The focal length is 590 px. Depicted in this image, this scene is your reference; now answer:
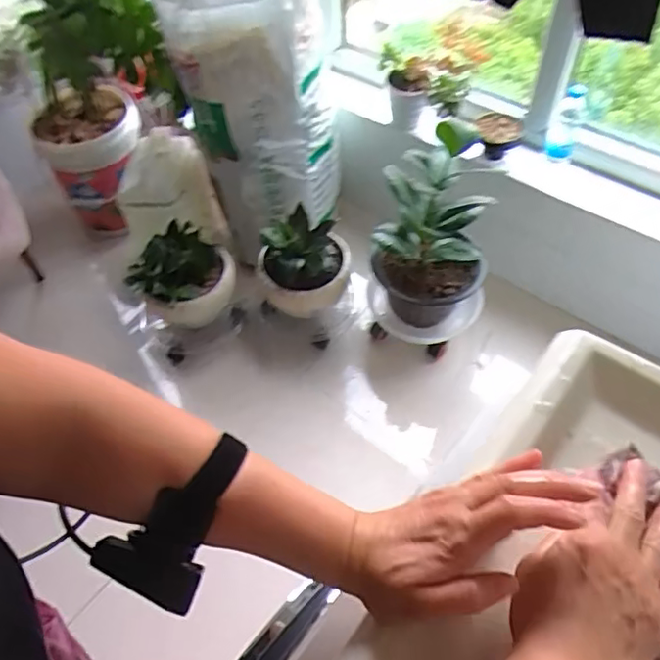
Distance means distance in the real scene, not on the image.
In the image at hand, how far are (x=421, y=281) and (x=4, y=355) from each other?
1158mm

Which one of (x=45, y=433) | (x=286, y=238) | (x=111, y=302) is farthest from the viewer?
(x=111, y=302)

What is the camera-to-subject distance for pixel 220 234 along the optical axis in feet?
5.820

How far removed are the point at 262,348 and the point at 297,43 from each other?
819 millimetres

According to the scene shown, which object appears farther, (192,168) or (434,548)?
(192,168)

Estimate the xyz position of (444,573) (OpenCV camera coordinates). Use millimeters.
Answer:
(68, 145, 349)

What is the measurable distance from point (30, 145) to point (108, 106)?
0.801 feet

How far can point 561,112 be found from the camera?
130.3 centimetres

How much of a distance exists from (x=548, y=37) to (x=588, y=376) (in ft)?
3.548

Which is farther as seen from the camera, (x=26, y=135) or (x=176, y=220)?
(x=26, y=135)

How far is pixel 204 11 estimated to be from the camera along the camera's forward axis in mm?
1186

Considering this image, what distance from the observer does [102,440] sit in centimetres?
33.9

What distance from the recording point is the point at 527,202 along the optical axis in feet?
4.500

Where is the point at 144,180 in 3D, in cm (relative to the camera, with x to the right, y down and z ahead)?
(-46.3, -37.3, 146.9)

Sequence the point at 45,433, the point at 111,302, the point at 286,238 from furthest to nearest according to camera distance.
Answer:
the point at 111,302 > the point at 286,238 > the point at 45,433

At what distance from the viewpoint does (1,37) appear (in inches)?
61.99

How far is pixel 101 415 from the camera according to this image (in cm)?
34.0

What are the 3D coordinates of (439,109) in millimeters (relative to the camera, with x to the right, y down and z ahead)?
(269, -545, 1453)

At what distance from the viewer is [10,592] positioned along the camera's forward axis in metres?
0.290

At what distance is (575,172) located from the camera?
1.409m

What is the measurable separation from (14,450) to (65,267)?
5.743 ft

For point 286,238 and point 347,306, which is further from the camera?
point 347,306

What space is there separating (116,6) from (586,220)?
1185 millimetres
